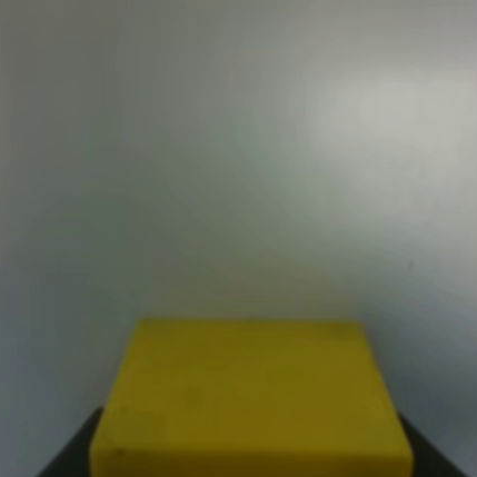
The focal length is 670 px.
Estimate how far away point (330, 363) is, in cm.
11.9
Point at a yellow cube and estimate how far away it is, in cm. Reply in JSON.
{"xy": [241, 427], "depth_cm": 10.0}
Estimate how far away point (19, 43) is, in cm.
11.2
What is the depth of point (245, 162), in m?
0.118
